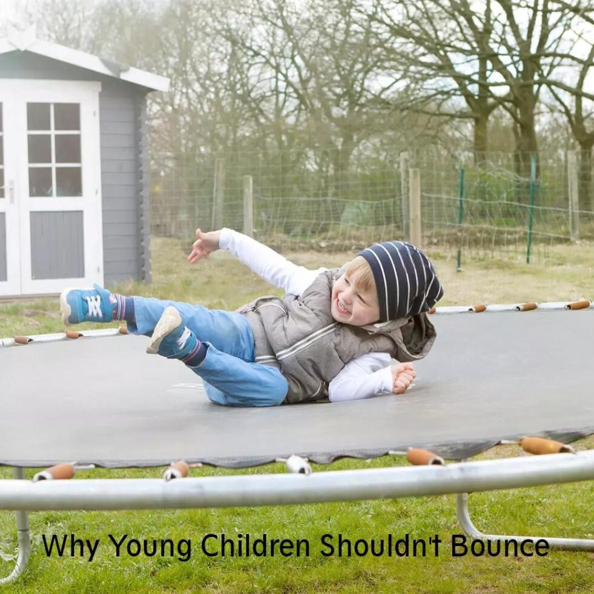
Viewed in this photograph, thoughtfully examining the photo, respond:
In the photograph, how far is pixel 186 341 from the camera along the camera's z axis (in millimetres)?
1541

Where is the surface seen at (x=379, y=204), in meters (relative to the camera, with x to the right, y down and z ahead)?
(0.78, -0.88, 8.64)

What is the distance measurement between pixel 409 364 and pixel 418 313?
0.50 feet

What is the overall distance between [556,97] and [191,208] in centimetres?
450

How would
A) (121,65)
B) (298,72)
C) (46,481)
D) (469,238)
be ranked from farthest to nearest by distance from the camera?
(298,72), (469,238), (121,65), (46,481)

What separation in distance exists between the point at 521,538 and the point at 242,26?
8.83 m

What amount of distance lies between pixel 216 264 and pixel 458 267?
6.98ft

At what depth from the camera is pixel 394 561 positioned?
2.25 meters

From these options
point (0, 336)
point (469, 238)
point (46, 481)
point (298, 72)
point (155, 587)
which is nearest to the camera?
point (46, 481)

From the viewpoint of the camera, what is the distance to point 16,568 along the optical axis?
6.95ft

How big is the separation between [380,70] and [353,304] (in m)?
8.43

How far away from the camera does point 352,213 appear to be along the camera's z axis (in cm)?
885

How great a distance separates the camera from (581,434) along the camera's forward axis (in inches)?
51.1

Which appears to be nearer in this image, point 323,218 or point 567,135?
point 323,218

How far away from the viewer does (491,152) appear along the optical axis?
358 inches

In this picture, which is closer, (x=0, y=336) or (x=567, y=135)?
(x=0, y=336)

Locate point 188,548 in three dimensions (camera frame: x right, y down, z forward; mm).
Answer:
(-272, 632, 2286)

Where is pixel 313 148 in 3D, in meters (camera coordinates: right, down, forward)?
(0.18, -1.63, 10.00)

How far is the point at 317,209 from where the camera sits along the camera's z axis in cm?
913

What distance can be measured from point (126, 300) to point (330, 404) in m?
0.43

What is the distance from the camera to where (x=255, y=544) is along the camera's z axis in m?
2.32

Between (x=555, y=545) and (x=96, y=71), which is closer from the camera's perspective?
(x=555, y=545)

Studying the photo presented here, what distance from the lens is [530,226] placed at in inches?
313
